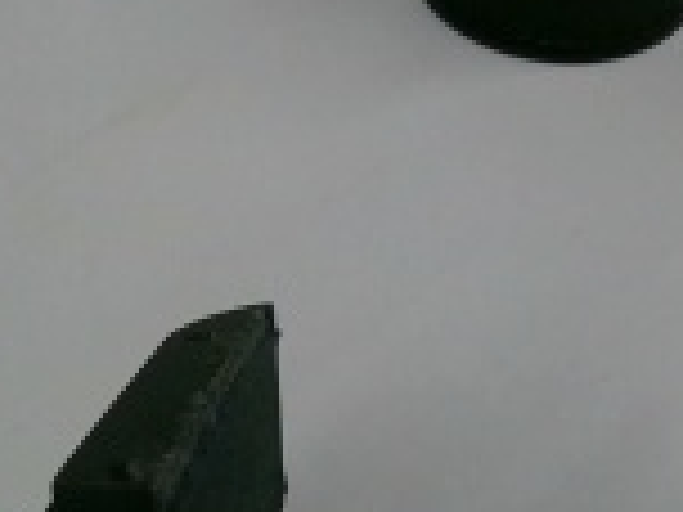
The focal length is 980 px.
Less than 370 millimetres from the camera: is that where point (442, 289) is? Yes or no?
yes
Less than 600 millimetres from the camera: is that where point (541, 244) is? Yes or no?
yes
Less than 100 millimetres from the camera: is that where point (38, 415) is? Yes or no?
no
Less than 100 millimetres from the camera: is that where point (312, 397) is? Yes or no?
no
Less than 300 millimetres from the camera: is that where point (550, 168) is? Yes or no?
yes
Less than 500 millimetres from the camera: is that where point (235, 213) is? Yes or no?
yes
